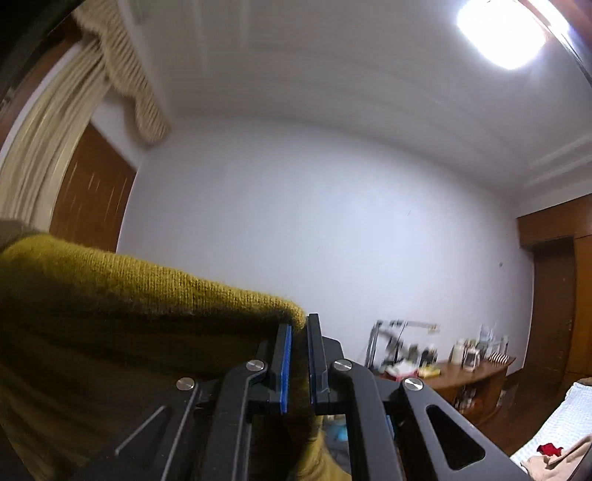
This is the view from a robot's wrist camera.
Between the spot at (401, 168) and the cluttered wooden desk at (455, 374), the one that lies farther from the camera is the spot at (401, 168).
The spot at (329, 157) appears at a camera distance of 1.8 m.
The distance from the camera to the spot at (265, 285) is 1.6 m.
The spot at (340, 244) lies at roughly 1.7 m from the camera.
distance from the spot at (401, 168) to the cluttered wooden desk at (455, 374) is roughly 1.9 m
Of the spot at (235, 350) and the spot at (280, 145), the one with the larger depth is the spot at (280, 145).
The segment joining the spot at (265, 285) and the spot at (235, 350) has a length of 1.5 m.
